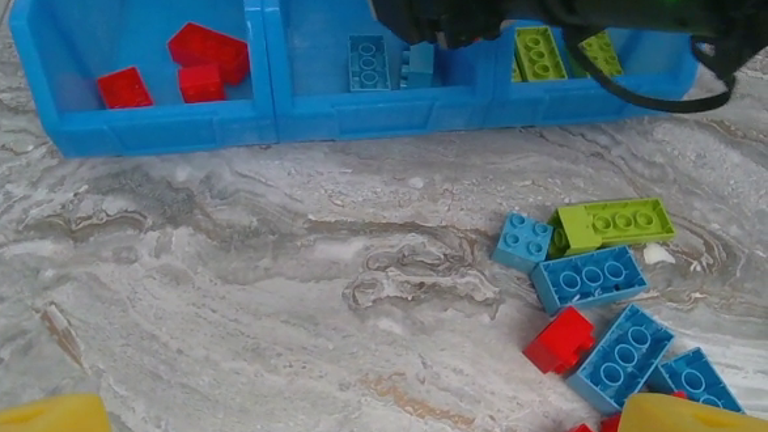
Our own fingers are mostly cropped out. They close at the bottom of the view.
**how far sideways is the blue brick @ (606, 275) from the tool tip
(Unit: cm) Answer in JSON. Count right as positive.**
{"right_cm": 15.9}

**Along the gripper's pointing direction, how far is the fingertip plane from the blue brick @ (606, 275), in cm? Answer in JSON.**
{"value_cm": 21.9}

